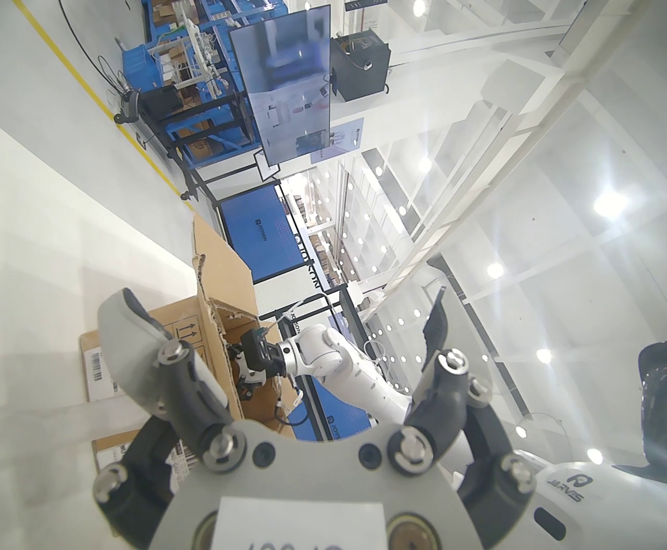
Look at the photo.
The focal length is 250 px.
Nearer to camera: the spot at pixel (99, 272), or the box seen at (172, 323)? Reply in plain English. -> The box seen at (172, 323), by the look of it.
Which is farther out, the spot at pixel (179, 151) or the spot at pixel (206, 211)? Reply in plain English. -> I think the spot at pixel (206, 211).
How far into the scene is the spot at pixel (400, 138), counting from the camera? Reply in plain English. -> I'd say 3.92 metres.
what is distance of the spot at pixel (281, 31) to the camera
Reply in plain English. -> Roughly 2.01 metres from the viewpoint.
checking depth order, the spot at pixel (413, 162) or the spot at pixel (433, 119) nearer the camera? Reply in plain English. -> The spot at pixel (433, 119), by the look of it.
How far is the spot at pixel (400, 138) to the box seen at (172, 323)? Reply in plain English. -> About 4.55 metres.
